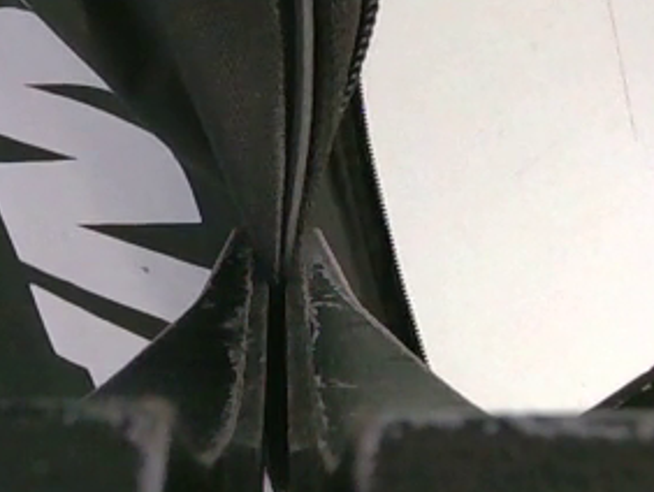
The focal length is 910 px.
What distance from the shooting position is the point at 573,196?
0.36m

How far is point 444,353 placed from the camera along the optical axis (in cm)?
33.5

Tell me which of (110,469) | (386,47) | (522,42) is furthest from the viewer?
(522,42)

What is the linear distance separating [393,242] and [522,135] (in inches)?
2.83

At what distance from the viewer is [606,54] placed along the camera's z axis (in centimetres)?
35.9

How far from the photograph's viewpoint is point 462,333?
338 millimetres

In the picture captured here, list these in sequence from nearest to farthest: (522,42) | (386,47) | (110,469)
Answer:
(110,469) → (386,47) → (522,42)

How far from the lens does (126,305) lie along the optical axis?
25.3cm

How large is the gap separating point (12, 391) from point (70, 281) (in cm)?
3.3

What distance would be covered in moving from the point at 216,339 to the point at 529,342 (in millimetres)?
274

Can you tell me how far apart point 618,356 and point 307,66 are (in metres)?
0.30

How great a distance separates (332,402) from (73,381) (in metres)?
0.19

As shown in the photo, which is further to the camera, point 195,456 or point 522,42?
point 522,42

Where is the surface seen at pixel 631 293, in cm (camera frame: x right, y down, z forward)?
(12.5, 1.9, 38.0)

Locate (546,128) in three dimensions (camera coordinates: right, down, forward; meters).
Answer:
(0.084, -0.045, 0.347)

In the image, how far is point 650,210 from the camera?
38.1cm

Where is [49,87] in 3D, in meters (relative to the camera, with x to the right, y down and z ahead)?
(-0.072, -0.041, 0.231)

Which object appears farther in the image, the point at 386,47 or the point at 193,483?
the point at 386,47

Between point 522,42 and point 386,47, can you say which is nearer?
point 386,47

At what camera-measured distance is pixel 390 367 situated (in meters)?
0.09

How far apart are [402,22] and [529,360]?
13.9 centimetres

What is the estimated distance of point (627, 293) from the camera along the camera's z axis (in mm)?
380

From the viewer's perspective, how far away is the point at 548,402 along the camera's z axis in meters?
0.36
